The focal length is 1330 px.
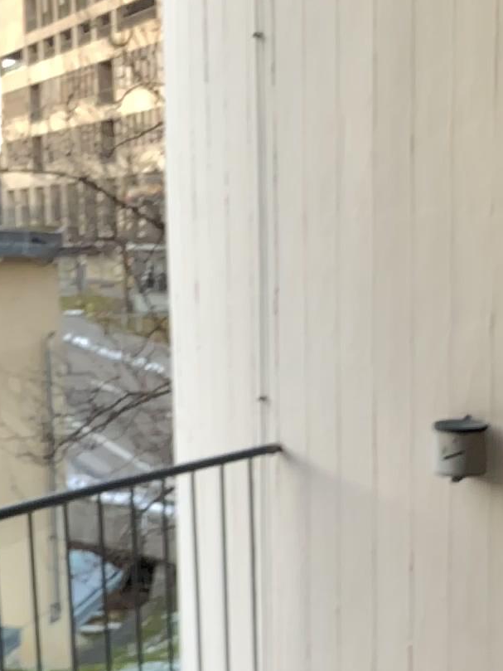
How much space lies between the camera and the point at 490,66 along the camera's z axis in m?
3.60

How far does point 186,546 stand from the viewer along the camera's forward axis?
4.37 m

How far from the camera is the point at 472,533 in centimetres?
370

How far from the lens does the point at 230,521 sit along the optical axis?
434 cm

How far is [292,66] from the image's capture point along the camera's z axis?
3962mm

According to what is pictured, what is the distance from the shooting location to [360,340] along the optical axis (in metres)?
3.84

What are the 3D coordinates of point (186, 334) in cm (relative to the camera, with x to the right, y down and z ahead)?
(-21, 0, 437)

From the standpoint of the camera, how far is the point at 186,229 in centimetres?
432

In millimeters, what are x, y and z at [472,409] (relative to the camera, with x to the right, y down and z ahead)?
(615, 203, 3672)

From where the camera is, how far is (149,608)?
3569 mm

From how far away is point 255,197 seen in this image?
13.5 feet
